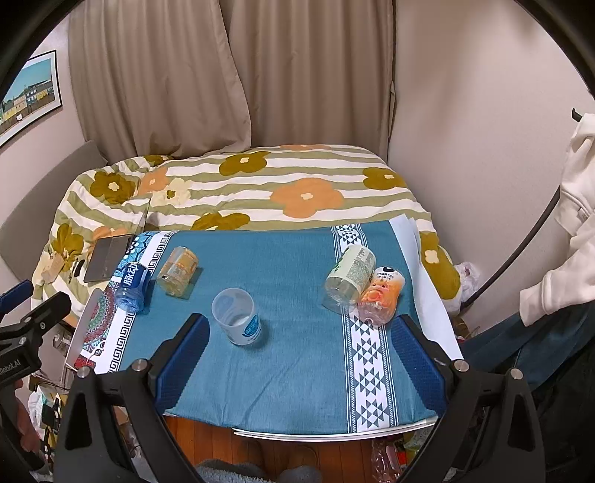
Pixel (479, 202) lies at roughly 63.2 centimetres from the camera.
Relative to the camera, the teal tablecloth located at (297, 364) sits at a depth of 30.3 centimetres.
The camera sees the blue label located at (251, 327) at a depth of 29.7 centimetres.
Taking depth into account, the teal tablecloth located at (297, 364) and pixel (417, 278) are 23.5 centimetres apart.
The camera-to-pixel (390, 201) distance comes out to 83.2 centimetres.
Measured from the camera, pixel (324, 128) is 133.6 centimetres away.
